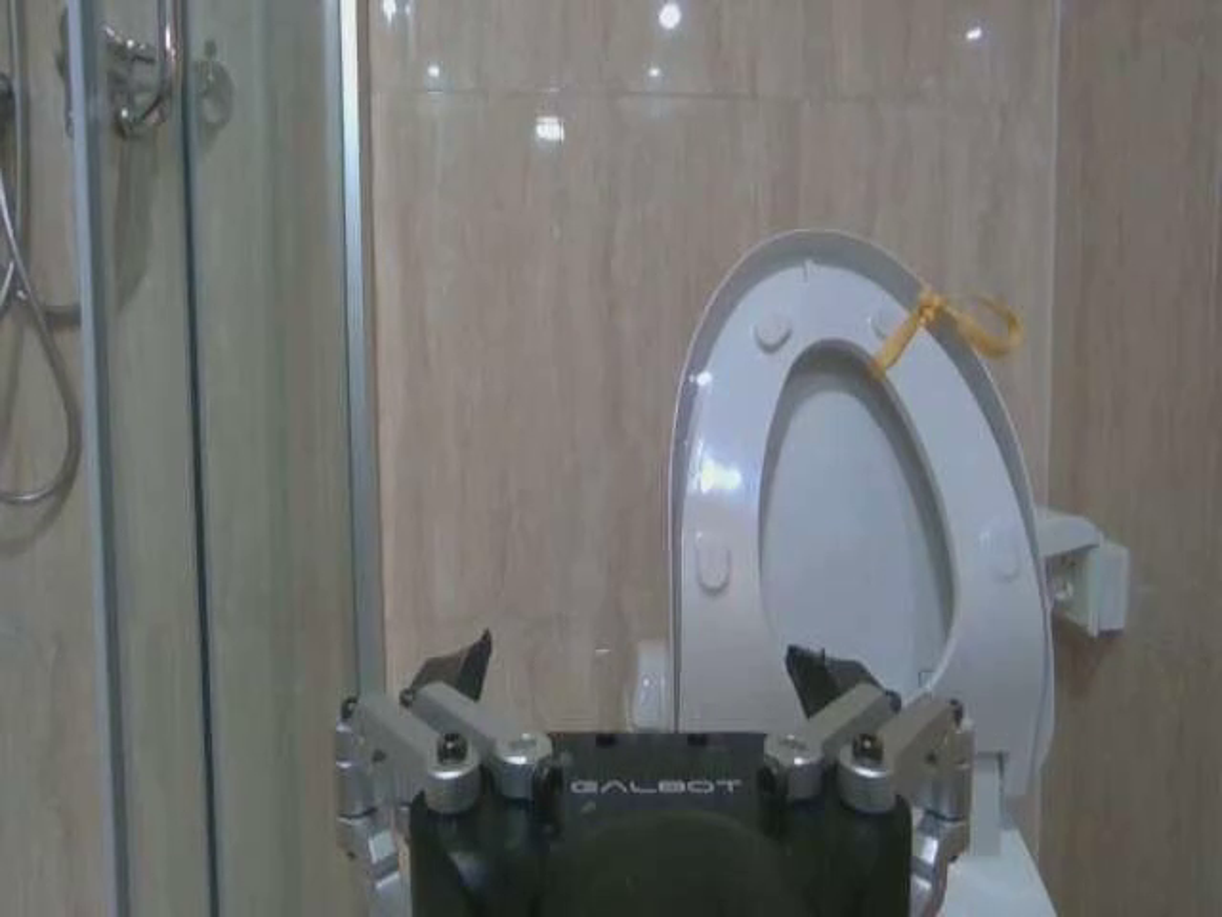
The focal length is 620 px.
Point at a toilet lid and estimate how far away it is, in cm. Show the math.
Location: (850, 501)
Edge pixels: (670, 516), (1029, 509)
Size in pixels = sqrt((1029 - 670)^2 + (516 - 509)^2) = 359 px
Real size: about 36.9 cm
Depth = focal length * real size / size in pixels = 620 * 36.9 / 359 = 63.7 cm
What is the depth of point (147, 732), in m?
0.528
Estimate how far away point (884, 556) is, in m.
0.686
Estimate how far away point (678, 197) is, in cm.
94.6
